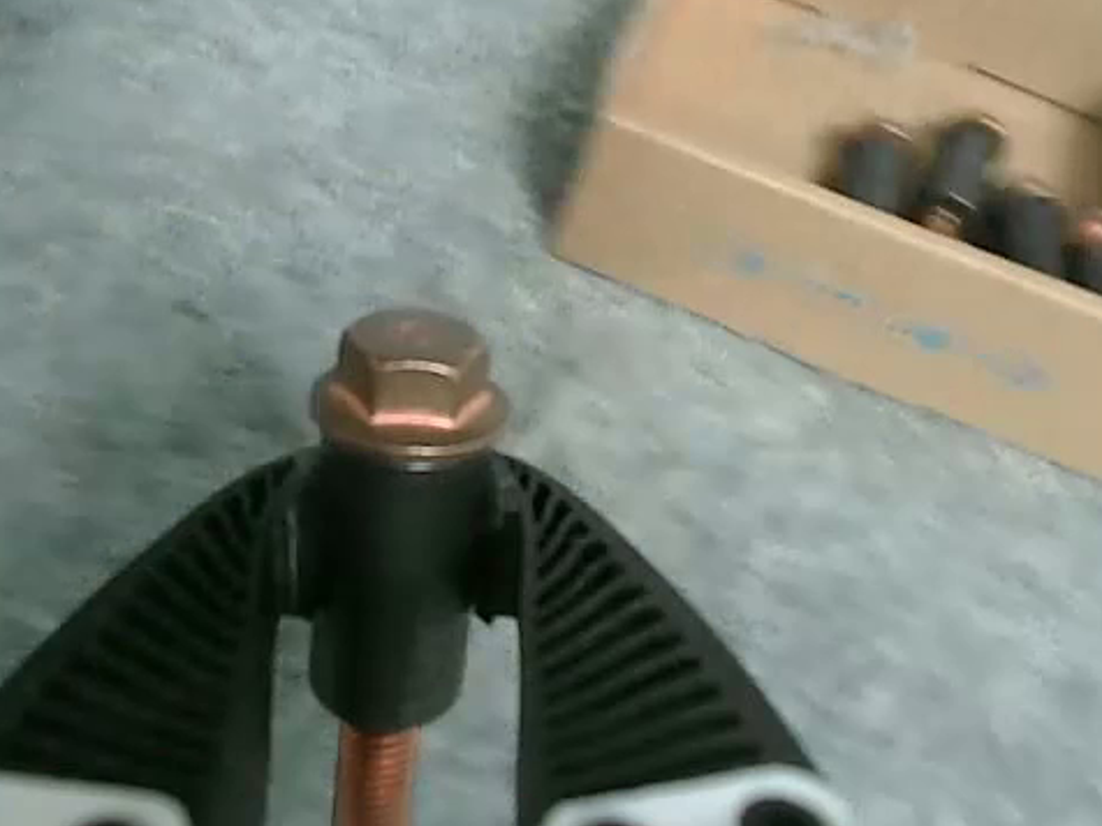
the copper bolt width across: 0.8 in
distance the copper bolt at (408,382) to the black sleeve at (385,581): 0.9 in
